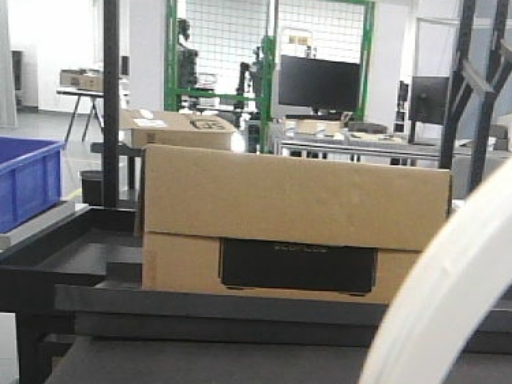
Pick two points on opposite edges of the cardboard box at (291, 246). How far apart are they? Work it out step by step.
Real size ~ 20.7 cm
Edge pixels: (287, 297), (298, 159)
Apparent size = sqrt((298 - 287)**2 + (297 - 159)**2) = 138 px
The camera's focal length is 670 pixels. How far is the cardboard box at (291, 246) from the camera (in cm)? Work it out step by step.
Depth = focal length * real size / apparent size = 670 * 20.7 / 138 = 100.5 cm
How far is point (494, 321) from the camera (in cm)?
105.2
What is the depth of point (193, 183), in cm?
96.7
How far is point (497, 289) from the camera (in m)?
0.082
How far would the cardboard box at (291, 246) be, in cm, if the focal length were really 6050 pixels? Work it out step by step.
Depth = focal length * real size / apparent size = 6050 * 20.7 / 138 = 907.5 cm
